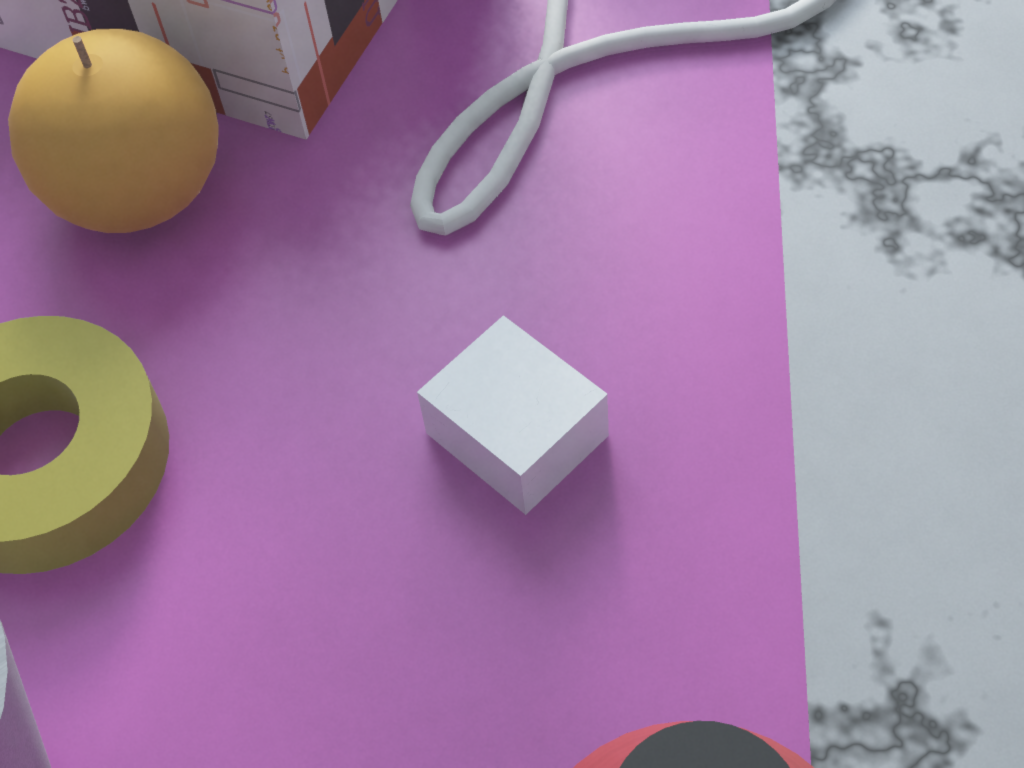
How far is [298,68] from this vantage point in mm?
481

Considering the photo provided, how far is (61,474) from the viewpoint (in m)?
0.419

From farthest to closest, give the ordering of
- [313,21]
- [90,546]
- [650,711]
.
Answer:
1. [313,21]
2. [90,546]
3. [650,711]

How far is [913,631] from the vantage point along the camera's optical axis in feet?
1.309

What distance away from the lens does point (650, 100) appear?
50.2 centimetres

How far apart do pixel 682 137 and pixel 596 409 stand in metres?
0.115

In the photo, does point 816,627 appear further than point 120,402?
No

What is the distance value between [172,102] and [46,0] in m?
0.080

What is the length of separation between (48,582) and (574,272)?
6.76 inches

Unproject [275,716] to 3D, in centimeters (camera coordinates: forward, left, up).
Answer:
(39.9, 5.9, -8.4)

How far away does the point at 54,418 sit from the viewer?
452 mm

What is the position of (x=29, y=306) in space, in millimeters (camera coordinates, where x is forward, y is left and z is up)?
(474, 144, 23)

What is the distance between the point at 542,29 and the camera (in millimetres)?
522

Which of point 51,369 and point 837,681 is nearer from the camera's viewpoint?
point 837,681

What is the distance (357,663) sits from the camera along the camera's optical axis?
405 mm

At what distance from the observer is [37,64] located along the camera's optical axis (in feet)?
1.499

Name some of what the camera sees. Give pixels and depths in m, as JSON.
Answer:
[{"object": "block", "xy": [514, 413], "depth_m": 0.417}]

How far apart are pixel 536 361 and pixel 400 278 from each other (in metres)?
0.065
